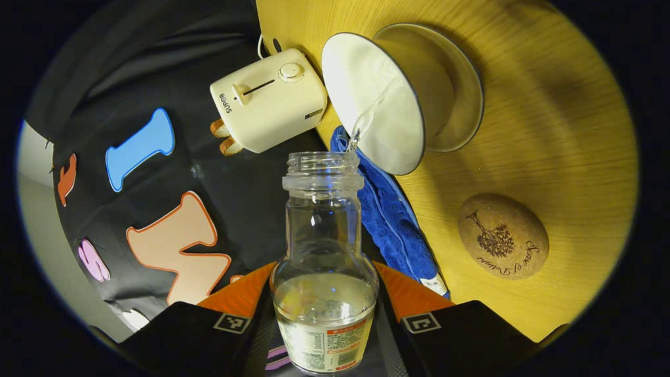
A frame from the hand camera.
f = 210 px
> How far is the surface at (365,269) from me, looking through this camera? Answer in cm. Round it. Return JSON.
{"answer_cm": 10}
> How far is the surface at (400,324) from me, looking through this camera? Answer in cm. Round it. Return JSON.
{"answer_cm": 7}
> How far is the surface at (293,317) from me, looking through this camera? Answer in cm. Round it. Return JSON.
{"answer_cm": 8}
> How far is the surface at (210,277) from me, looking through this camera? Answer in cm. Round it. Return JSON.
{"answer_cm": 40}
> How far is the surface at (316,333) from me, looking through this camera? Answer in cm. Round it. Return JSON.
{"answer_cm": 8}
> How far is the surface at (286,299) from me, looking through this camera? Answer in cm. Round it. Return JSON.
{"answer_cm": 9}
